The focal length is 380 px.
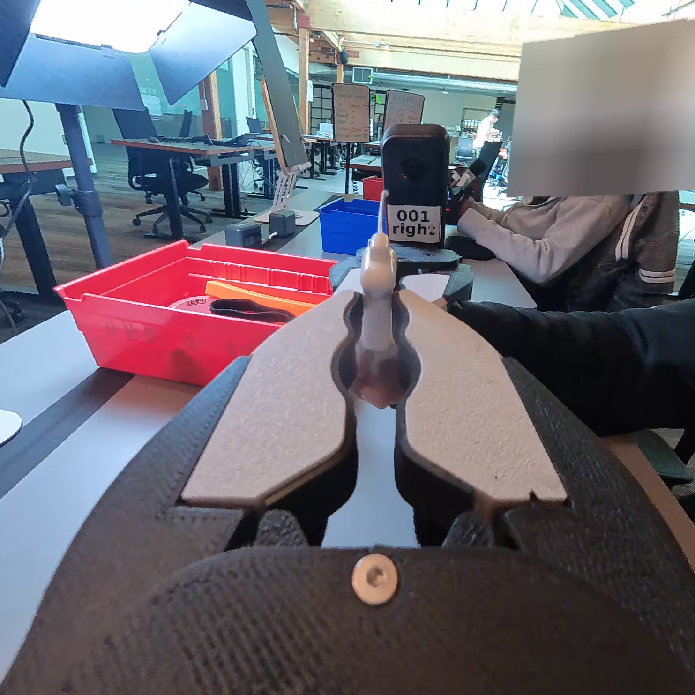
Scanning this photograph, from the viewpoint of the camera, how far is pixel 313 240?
1007mm

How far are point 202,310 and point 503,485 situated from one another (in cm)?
58.3

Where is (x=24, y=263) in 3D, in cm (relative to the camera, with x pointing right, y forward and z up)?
(-213.6, 267.2, 59.3)

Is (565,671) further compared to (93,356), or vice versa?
(93,356)

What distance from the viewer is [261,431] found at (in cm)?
7.8

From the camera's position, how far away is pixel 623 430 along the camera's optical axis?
1.277 ft

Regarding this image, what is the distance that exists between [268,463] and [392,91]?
2634mm

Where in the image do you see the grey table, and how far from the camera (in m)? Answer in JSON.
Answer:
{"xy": [25, 504], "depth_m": 0.320}

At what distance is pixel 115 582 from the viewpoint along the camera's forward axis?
5.8 centimetres

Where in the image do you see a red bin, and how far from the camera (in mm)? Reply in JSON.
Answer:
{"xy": [137, 324], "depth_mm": 410}

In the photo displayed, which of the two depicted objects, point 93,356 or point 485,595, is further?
point 93,356

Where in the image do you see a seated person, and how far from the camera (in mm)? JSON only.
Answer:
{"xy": [561, 241], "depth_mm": 898}

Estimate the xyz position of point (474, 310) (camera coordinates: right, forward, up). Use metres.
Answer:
(0.124, 0.353, 0.039)

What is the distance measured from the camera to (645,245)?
33.38 inches

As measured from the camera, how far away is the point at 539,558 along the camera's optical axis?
0.184 feet

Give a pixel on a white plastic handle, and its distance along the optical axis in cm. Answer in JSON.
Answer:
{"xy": [376, 299], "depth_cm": 13.0}

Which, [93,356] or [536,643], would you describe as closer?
[536,643]

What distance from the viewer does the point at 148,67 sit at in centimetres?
491.4

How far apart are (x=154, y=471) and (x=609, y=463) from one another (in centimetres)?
8.3

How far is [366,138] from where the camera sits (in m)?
2.323
